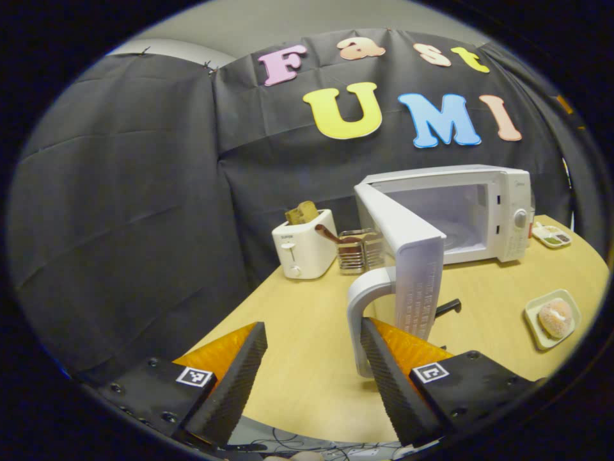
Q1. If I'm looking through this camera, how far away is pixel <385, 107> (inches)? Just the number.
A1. 28.6

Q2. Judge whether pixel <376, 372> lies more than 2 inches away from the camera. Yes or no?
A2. yes

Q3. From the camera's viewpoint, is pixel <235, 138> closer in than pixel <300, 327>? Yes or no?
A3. no

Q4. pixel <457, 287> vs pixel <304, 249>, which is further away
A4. pixel <304, 249>

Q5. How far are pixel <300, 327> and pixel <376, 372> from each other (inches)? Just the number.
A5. 12.9

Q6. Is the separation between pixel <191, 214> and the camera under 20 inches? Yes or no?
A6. no

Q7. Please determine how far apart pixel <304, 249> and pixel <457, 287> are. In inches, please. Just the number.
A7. 16.2

